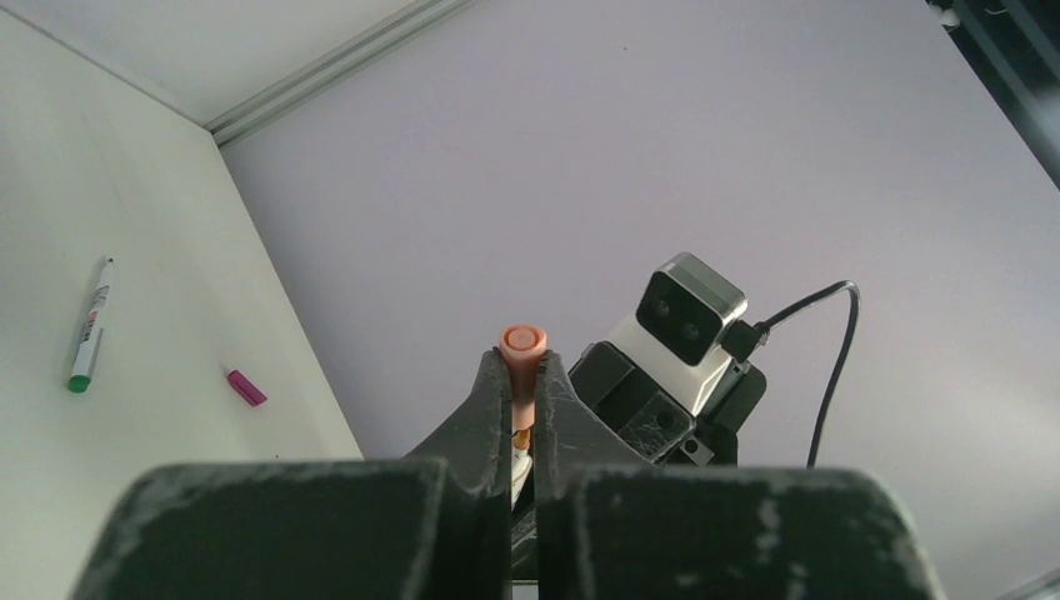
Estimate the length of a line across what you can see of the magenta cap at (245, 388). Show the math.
Real size ≈ 4.2 cm
Opposite edges: (228, 371), (261, 404)
Size in pixels = √((261 − 228)² + (404 − 371)²) = 47 px
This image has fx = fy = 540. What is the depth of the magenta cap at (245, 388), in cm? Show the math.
Depth = focal length × real size / size in pixels = 540 × 4.2 / 47 = 48.3 cm
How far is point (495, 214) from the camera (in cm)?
74.0
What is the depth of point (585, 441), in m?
0.087
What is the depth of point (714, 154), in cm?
71.8
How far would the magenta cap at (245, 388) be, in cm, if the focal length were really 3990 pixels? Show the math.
Depth = focal length × real size / size in pixels = 3990 × 4.2 / 47 = 356.6 cm
